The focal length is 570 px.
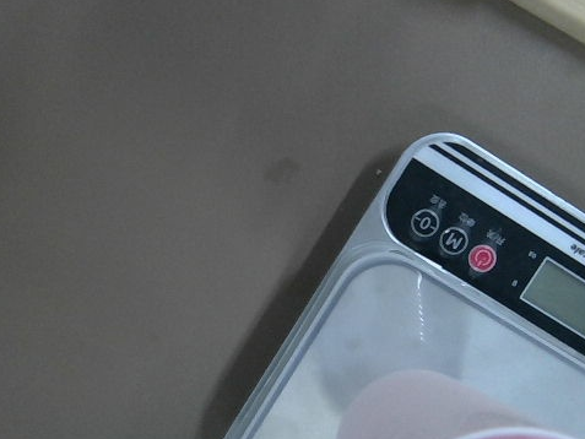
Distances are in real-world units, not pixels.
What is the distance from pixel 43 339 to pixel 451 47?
0.743ft

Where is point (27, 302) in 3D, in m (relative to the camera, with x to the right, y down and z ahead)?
(-0.121, 0.038, 0.262)

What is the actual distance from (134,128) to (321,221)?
9.3 centimetres

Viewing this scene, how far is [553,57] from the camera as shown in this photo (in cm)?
25.1

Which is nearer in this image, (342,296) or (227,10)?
(342,296)

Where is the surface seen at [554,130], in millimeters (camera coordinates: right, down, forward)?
(118, -40, 255)

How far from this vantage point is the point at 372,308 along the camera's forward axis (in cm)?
22.6

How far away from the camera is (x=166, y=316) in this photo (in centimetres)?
26.3

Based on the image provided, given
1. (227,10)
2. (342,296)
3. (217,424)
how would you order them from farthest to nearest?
1. (217,424)
2. (227,10)
3. (342,296)

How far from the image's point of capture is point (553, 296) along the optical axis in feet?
0.795

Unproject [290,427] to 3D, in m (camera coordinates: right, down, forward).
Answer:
(-0.001, 0.085, 0.231)

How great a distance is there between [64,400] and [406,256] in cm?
17.2

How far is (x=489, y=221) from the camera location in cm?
23.8

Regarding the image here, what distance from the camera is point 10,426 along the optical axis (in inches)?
10.57

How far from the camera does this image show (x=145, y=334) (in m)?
0.264

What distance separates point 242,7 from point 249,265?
11.3cm

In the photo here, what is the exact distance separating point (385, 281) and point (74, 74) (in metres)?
0.160

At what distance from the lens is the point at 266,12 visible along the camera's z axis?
0.248 metres

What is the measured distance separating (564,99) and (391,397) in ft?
0.503

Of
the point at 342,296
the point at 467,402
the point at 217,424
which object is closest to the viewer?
the point at 467,402

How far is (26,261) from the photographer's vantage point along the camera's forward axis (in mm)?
260

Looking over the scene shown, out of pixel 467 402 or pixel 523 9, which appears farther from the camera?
pixel 523 9

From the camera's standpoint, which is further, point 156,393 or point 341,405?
point 156,393
